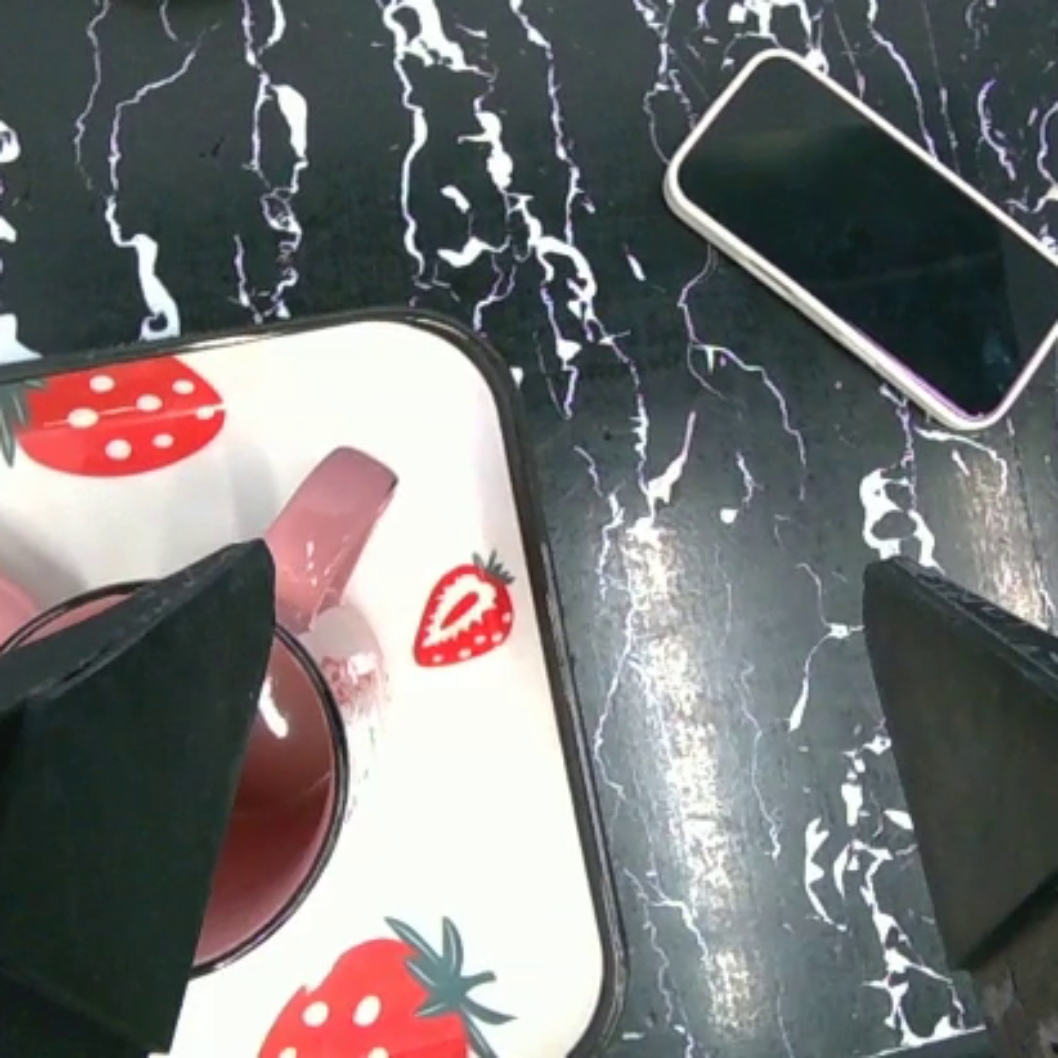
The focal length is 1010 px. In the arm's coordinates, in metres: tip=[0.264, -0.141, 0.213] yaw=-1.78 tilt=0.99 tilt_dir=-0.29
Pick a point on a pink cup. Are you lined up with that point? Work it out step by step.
Pink cup: at (315, 531)
Where the gripper would land if it went straight down: (510, 575)
Gap right in the image ≈ -0.051 m
Gap up in the image ≈ 0.010 m
Image right, in the arm's axes = (cos(yaw), sin(yaw)) = (cos(-1.78), sin(-1.78)) = (-0.208, -0.978)
Image up, in the arm's axes = (-sin(yaw), cos(yaw)) = (0.978, -0.208)
Move = gap right * image right + gap up * image up = -0.051 * (-0.208, -0.978) + 0.010 * (0.978, -0.208) = (0.020, 0.048) m
New position = tip + move = (0.264, -0.141) + (0.020, 0.048) = (0.284, -0.093) m
Length of the move = sqrt(0.020^2 + 0.048^2) = 0.052 m
Lined up (within 0.02 m)? 0.052 >= 0.02, so no
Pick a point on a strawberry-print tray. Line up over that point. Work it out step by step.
Strawberry-print tray: at (508, 724)
Where the gripper would land if it went straight down: (510, 575)
Gap right in the image ≈ 0.000 m
Gap up in the image ≈ -0.050 m
Image right, in the arm's axes = (cos(yaw), sin(yaw)) = (cos(-1.78), sin(-1.78)) = (-0.208, -0.978)
Image up, in the arm's axes = (-sin(yaw), cos(yaw)) = (0.978, -0.208)
Move = gap right * image right + gap up * image up = 0.000 * (-0.208, -0.978) + (-0.050) * (0.978, -0.208) = (-0.049, 0.010) m
New position = tip + move = (0.264, -0.141) + (-0.049, 0.010) = (0.215, -0.131) m
Length of the move = sqrt((-0.049)^2 + 0.010^2) = 0.050 m
Lined up already (within 0.02 m)? 0.050 >= 0.02, so no
